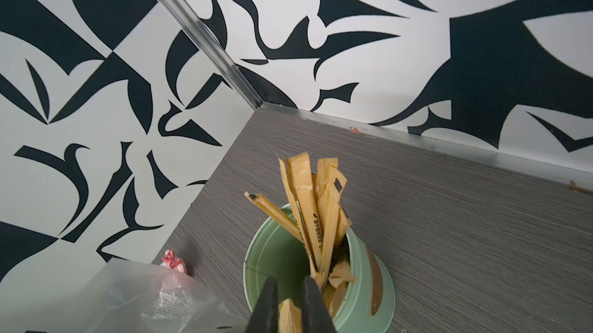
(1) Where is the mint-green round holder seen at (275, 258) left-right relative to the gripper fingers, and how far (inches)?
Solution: 0.8 inches to the left.
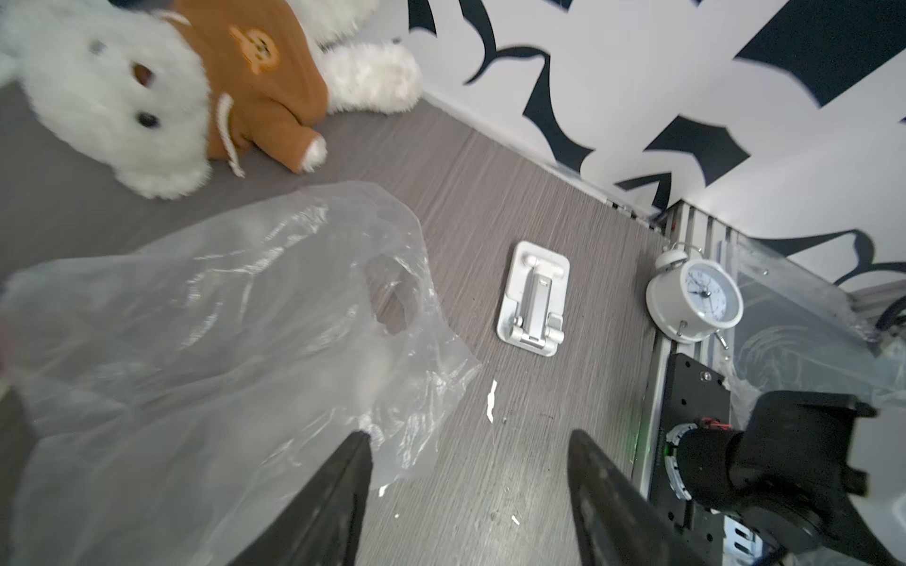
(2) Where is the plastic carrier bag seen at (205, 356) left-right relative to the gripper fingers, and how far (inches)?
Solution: 8.4 inches to the left.
